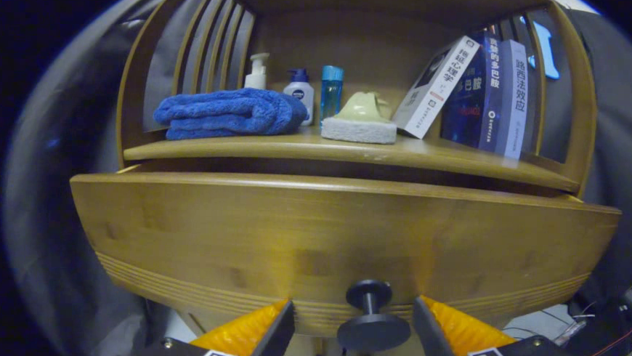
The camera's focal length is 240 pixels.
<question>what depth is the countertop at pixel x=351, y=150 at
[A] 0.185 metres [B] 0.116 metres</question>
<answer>A</answer>
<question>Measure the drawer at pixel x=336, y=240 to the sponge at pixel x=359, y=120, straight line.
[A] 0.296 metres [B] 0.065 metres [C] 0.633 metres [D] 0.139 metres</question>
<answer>D</answer>
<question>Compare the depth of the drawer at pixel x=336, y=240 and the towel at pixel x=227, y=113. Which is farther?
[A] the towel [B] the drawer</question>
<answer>A</answer>
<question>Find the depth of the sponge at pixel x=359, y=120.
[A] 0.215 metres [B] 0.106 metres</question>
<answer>A</answer>
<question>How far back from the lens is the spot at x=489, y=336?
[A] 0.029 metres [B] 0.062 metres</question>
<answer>B</answer>
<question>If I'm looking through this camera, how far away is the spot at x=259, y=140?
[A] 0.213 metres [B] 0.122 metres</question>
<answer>A</answer>
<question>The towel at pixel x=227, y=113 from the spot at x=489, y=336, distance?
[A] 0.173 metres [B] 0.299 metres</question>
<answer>B</answer>
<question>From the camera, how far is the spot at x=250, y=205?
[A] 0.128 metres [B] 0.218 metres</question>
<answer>A</answer>
